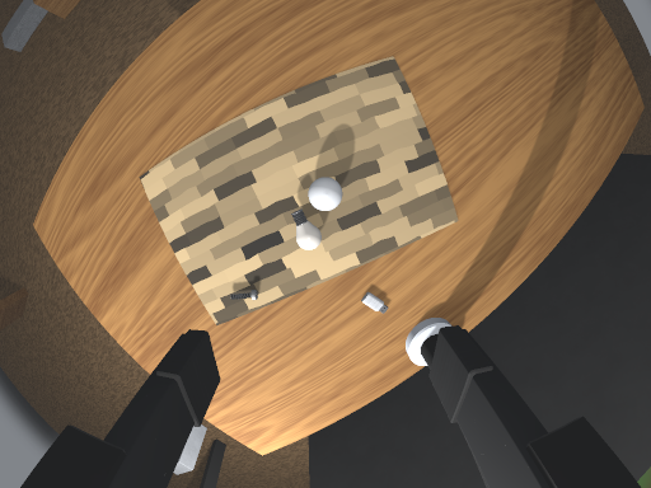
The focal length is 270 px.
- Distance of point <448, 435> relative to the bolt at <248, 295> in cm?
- about 49.7 centimeters
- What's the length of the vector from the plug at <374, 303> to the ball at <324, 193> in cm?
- about 18.1 centimeters
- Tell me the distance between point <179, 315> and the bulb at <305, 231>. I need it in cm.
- about 25.6 centimeters
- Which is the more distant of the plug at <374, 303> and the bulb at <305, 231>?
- the plug
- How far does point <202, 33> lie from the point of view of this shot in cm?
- about 29.0 centimeters
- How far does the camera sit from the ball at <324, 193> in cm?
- about 31.8 centimeters
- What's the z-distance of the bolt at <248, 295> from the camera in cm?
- about 37.9 centimeters
